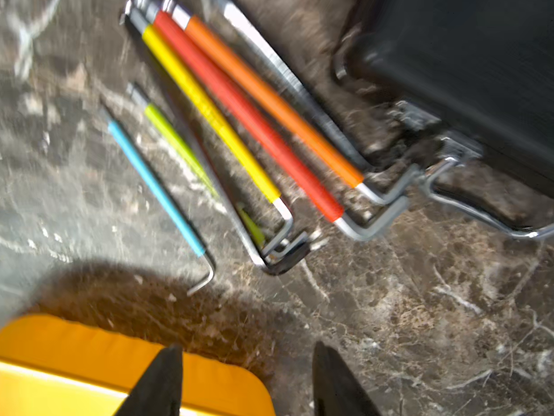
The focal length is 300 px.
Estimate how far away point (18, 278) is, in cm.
22.8
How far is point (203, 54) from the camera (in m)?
0.205
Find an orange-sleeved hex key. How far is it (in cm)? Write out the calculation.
Location: (204, 37)
Edges: (162, 6), (391, 202)
Span in the image = sqrt((391 - 162)^2 + (202 - 6)^2) = 301 px
Real span: about 20.9 cm
Distance from the camera = focal length * real span / span in the image = 300 * 20.9 / 301 = 20.8 cm
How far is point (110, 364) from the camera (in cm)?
19.6
